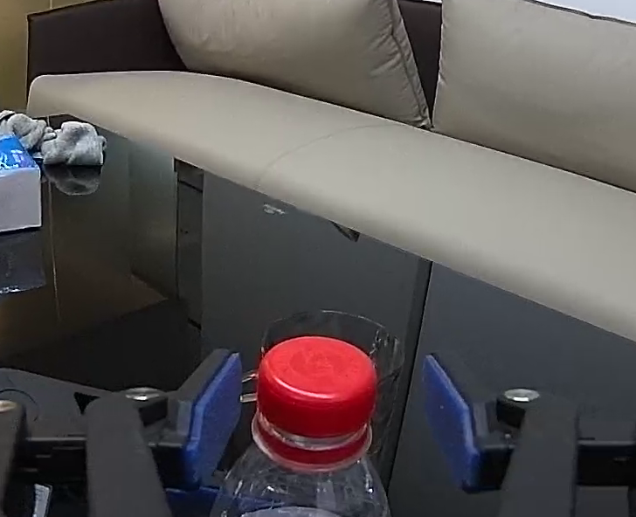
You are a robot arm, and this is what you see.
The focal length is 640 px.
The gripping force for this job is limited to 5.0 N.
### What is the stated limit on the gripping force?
5.0 N

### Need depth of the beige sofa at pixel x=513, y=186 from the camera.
1109 mm

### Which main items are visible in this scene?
Bottle, sofa, cushions, table, grey cloths, box, gripper

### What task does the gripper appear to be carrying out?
Grasping a capped bottle

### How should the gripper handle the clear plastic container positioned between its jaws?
Grip gently to avoid crushing it

